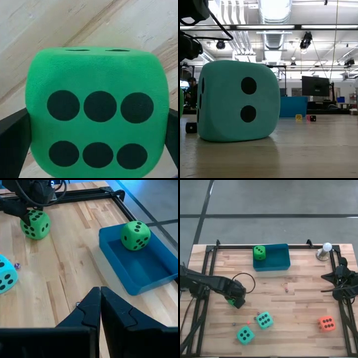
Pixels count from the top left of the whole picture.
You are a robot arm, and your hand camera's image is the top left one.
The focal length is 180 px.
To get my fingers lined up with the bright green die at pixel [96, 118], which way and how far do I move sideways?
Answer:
0.002 meters to the left
